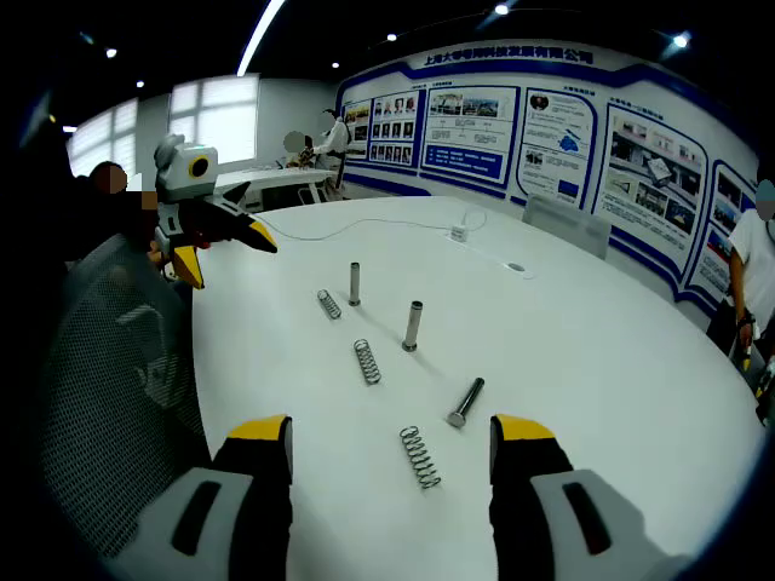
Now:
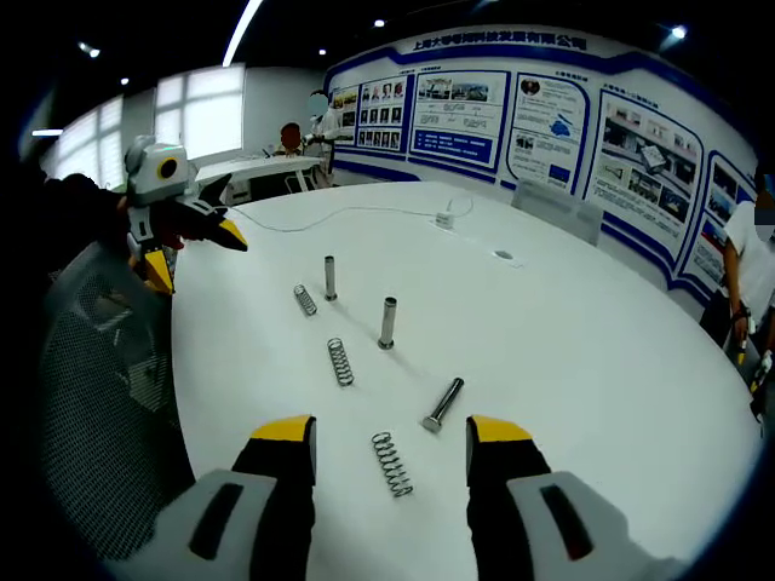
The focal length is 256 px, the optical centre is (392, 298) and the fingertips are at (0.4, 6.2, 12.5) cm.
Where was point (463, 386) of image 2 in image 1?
[483, 386]
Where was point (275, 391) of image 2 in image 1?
[299, 390]
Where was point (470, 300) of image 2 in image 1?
[486, 308]
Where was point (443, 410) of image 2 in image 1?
[466, 408]
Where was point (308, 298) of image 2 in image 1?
[332, 302]
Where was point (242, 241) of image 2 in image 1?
[272, 243]
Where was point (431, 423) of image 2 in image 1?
[457, 418]
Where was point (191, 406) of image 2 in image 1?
[212, 402]
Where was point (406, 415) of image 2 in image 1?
[430, 412]
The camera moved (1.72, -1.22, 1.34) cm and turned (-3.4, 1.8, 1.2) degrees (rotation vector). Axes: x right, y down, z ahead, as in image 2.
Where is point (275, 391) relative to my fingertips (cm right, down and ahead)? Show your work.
Same point in image 1: (299, 390)
Lens distortion: too large to triangulate
Estimated depth ≈ 20.4 cm
Right of the camera ≈ -10.6 cm
Down from the camera ≈ 8.4 cm
From the fingertips = (right, down, depth) - fingertips = (-10.6, 8.4, 20.4) - (0.4, 6.2, 12.5) = (-11.0, 2.2, 7.9) cm
If I closed now, would that point be between the fingertips? no
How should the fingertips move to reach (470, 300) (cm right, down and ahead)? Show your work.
Same point in image 1: (486, 308)
Lens distortion: small
With the camera's turn undone = (486, 308) rotated by (3.4, -1.8, -1.2) degrees = (477, 291)
Shift in y = 291 - 300 = -9 px, too small to triangulate
Estimated depth ≈ 35.2 cm
Right of the camera ≈ 11.1 cm
Down from the camera ≈ 0.3 cm
From the fingertips = (right, down, depth) - fingertips = (11.1, 0.3, 35.2) - (0.4, 6.2, 12.5) = (10.7, -5.9, 22.7) cm
If I closed now, would that point be between the fingertips? no
